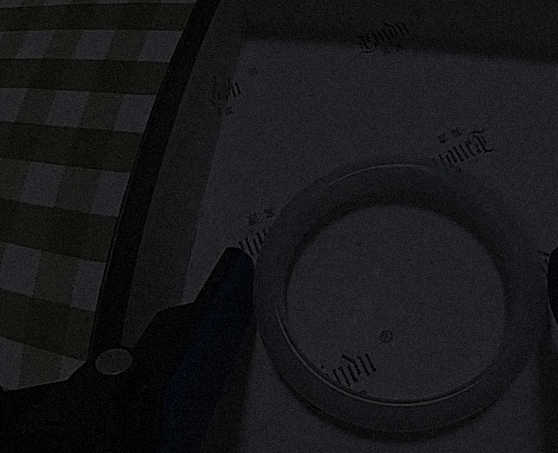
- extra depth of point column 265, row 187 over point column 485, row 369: 27 millimetres
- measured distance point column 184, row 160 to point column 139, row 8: 86 millimetres
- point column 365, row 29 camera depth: 158 millimetres
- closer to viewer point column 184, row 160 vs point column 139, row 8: point column 184, row 160
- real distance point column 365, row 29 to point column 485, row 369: 109 millimetres
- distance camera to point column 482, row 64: 152 millimetres
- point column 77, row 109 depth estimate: 166 millimetres
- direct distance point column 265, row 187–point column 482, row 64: 80 millimetres
